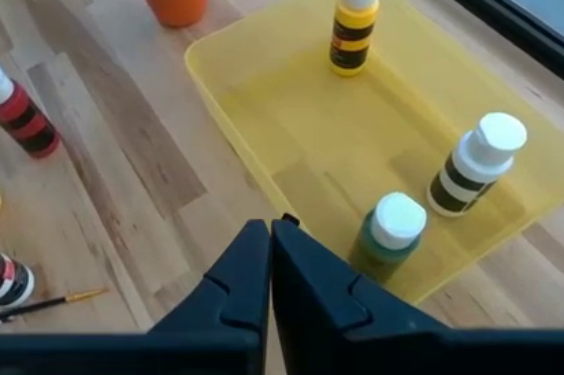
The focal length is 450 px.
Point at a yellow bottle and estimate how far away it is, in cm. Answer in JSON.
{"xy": [357, 2], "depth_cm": 34.4}
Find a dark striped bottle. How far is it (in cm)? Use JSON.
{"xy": [479, 160], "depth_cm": 27.4}
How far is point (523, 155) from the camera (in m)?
0.337
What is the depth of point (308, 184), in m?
0.368
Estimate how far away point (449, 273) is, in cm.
32.3
